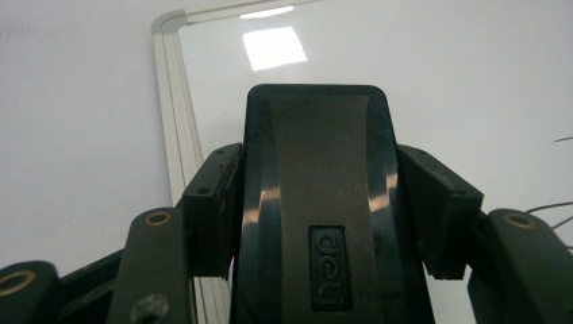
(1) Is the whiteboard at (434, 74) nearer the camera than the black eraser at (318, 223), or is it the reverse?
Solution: the black eraser
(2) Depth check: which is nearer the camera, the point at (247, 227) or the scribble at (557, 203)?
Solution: the point at (247, 227)
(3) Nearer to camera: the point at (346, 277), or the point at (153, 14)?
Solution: the point at (346, 277)
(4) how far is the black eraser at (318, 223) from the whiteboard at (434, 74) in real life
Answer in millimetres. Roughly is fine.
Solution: 154 millimeters
